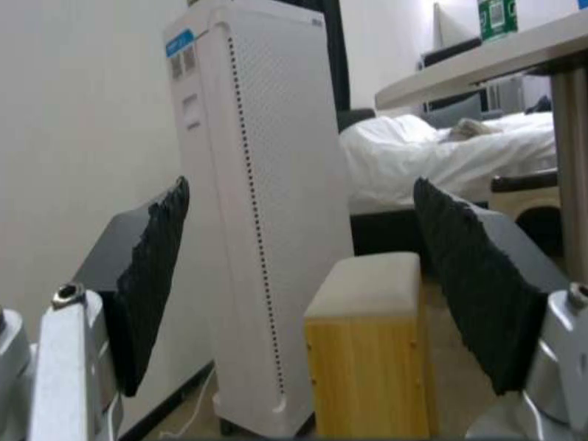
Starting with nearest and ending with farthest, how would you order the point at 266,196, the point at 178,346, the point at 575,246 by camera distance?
the point at 575,246 → the point at 266,196 → the point at 178,346

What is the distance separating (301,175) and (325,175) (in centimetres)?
14.8

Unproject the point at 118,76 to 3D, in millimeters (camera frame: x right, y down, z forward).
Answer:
(-668, -412, 1296)

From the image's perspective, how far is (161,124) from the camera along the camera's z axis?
1.453m

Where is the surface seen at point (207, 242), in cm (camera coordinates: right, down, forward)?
(-27.2, 5.2, 110.4)

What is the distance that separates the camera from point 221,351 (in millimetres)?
1151

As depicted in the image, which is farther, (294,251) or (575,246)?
(294,251)

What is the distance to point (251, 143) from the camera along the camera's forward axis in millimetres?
1000

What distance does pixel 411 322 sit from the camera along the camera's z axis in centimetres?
71.1

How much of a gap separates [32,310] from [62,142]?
40.8cm

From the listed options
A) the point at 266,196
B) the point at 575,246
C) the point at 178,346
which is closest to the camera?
the point at 575,246

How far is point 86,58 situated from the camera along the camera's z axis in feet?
3.932

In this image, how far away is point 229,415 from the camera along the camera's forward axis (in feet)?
3.886

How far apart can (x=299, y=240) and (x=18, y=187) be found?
0.866 metres

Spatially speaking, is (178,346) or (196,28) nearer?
(196,28)

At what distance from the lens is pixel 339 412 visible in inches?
31.23

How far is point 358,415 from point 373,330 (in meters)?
0.152

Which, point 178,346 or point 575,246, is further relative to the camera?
point 178,346

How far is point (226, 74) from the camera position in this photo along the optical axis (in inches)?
37.90

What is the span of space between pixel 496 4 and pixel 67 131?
122.6 cm

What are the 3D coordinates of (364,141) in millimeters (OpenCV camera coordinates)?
(408, -346, 2090)

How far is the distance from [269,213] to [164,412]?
2.702 ft

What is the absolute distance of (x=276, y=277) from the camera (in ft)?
3.471
